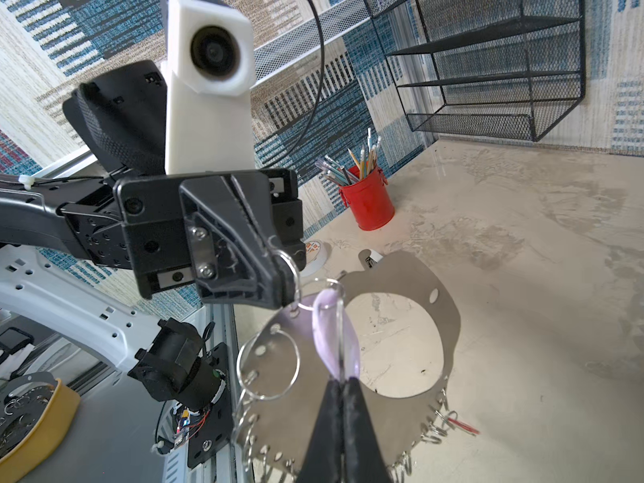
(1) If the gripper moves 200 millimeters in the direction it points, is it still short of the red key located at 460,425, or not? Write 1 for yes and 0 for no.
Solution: 0
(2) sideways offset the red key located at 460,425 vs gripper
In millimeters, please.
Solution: With respect to the gripper tips, the lateral displacement of the red key located at 460,425 is 122 millimeters to the right.
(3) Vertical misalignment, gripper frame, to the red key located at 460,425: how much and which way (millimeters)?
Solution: Looking through the wrist camera, the vertical separation between the gripper's forward line and the red key located at 460,425 is 201 millimeters down.
